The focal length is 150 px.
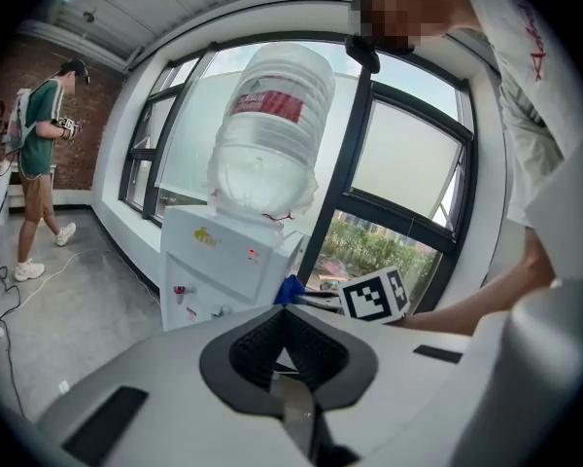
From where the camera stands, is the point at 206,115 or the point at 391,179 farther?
the point at 206,115

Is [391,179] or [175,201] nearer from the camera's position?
[391,179]

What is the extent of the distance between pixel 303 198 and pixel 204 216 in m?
0.226

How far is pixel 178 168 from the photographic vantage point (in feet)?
3.639

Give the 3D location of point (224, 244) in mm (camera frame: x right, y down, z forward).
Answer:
(-113, 19, 235)

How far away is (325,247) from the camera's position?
0.982 metres

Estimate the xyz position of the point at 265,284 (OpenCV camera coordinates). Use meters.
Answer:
(-0.043, 0.085, 0.235)

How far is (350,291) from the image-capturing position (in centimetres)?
17.8

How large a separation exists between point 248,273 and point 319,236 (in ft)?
2.086

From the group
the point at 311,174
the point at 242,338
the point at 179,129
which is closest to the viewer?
the point at 242,338

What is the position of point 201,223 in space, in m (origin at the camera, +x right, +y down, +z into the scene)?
(-0.163, -0.019, 0.240)

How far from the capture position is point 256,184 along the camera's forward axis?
11.04 inches

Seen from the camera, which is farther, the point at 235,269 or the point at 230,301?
the point at 230,301

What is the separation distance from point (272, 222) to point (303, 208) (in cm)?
9.0

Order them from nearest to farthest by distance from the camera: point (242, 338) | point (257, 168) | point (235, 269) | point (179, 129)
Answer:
point (242, 338)
point (235, 269)
point (257, 168)
point (179, 129)

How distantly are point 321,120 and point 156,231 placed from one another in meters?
1.511

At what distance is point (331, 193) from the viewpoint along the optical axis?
784mm

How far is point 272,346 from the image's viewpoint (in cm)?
8.3

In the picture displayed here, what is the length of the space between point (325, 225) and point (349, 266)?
38.4 centimetres

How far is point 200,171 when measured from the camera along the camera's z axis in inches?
41.88

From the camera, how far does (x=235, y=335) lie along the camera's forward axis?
0.059 m

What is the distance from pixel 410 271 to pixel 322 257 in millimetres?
668

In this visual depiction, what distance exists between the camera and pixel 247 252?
0.230 m
